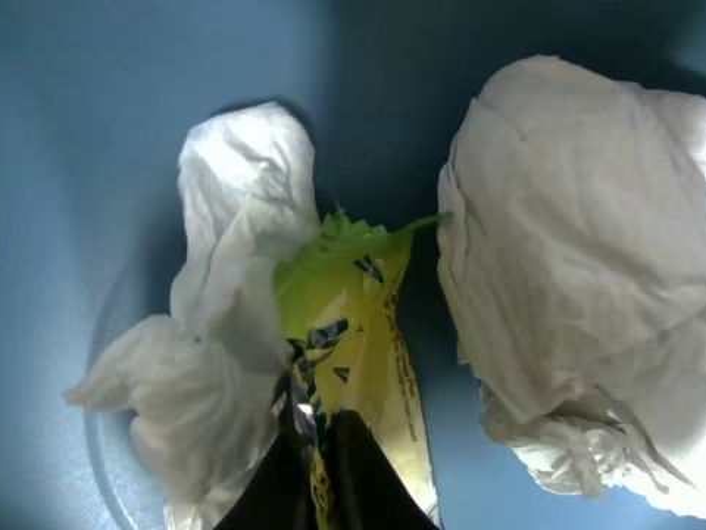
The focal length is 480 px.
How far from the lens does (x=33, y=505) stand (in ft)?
0.299

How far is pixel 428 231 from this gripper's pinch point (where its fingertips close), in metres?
0.047

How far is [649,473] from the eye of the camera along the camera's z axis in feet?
0.284

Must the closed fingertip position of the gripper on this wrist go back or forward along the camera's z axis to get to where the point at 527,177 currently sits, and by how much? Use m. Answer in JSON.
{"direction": "back", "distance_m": 0.023}

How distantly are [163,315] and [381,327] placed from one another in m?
0.042

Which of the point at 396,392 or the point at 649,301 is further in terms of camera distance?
the point at 396,392

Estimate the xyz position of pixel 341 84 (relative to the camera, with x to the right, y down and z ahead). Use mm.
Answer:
(-2, -33, 88)

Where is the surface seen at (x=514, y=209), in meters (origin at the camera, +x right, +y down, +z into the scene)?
(0.024, -0.008, 0.073)

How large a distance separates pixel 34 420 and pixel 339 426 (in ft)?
0.196

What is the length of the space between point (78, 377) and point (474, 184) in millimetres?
81

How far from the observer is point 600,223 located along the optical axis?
71 mm

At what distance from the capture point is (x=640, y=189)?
73 mm

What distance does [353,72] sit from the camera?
0.287 feet

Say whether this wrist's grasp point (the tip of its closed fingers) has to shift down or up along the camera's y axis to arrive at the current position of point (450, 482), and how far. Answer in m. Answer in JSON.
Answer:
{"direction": "down", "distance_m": 0.018}

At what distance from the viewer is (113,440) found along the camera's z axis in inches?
3.70

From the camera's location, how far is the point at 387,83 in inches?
3.47

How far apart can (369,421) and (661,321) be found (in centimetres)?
5.1

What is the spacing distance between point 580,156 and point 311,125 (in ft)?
0.151

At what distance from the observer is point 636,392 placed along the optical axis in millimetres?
78

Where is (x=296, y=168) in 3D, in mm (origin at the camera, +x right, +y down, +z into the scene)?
(-11, -18, 87)

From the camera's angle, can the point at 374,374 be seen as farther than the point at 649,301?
Yes

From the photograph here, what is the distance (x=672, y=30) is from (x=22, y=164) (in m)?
0.117

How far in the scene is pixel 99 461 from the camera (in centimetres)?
9.4

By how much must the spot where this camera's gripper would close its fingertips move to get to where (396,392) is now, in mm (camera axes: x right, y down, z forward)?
(16, -9, 1)
